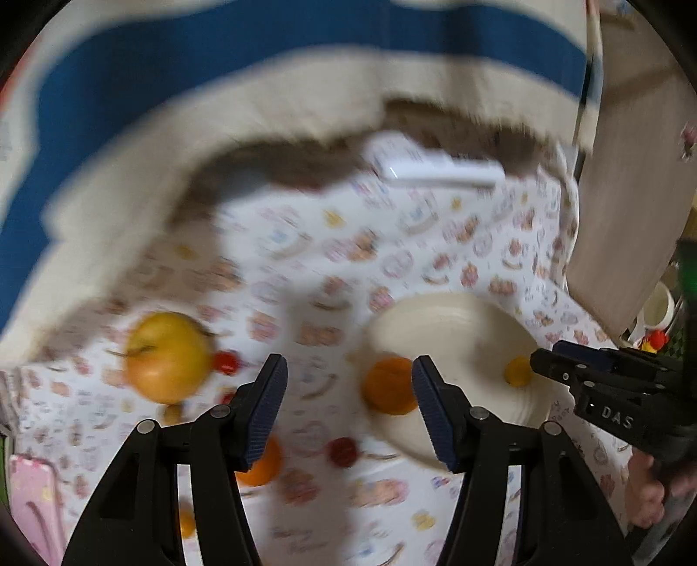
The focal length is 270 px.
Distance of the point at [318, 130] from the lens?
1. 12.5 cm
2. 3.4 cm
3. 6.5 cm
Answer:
1. 12.5 cm
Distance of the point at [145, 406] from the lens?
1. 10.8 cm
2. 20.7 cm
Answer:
2. 20.7 cm
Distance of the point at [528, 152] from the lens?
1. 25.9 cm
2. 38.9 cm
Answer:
1. 25.9 cm
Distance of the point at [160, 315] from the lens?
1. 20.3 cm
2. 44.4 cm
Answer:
1. 20.3 cm
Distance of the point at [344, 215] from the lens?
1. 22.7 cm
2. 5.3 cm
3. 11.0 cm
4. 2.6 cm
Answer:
1. 22.7 cm
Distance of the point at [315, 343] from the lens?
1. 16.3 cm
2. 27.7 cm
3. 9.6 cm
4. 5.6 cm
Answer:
2. 27.7 cm
